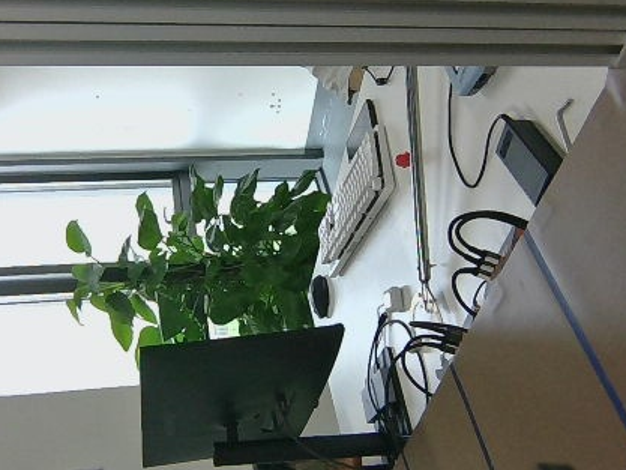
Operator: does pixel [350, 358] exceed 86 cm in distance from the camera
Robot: Yes.
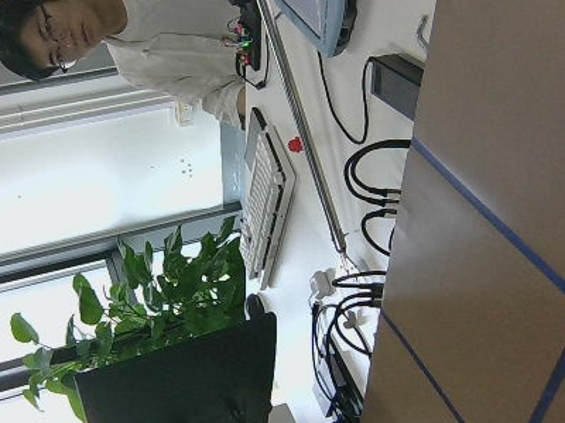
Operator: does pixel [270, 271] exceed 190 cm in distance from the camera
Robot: No.
